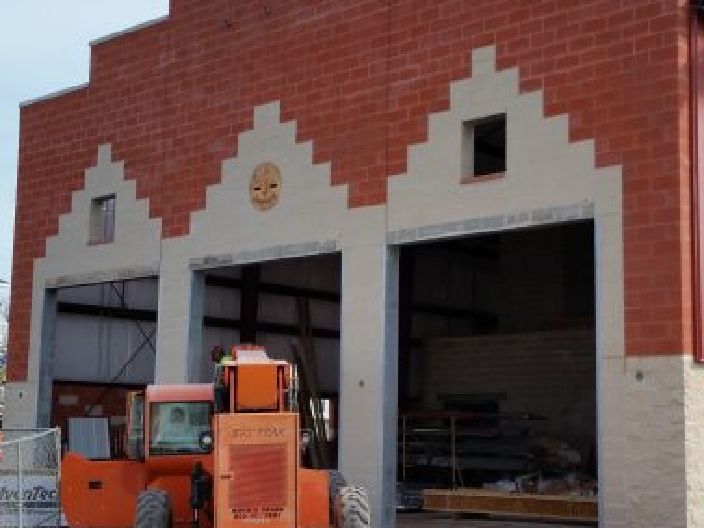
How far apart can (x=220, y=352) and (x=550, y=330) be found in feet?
57.8

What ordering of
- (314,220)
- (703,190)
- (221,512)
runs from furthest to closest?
(314,220) → (703,190) → (221,512)

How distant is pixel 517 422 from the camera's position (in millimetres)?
27209

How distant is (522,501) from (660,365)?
7.38 meters

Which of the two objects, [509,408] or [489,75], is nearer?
[489,75]

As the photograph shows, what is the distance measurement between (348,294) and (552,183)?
406 centimetres

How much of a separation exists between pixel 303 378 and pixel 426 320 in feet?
14.9

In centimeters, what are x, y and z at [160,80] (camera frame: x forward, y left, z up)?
(2248, 356, 341)

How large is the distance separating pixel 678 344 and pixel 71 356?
15626 mm

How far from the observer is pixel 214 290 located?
27.0m

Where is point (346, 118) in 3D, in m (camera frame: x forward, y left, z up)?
(19.10, 0.09, 2.33)

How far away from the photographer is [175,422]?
1336 cm

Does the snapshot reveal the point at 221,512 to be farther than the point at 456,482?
No

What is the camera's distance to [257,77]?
20685mm

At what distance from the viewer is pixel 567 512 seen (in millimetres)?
20486

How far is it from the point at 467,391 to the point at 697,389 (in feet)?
49.7

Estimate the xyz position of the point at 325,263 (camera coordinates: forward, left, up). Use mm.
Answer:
(29314, 630, 24)

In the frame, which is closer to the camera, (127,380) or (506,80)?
(506,80)

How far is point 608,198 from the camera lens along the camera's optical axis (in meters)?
15.6

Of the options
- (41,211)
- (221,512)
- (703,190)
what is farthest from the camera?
(41,211)

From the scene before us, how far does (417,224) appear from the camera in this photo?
1783 cm

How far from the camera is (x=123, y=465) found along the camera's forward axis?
13904 millimetres

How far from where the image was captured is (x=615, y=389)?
49.6 feet
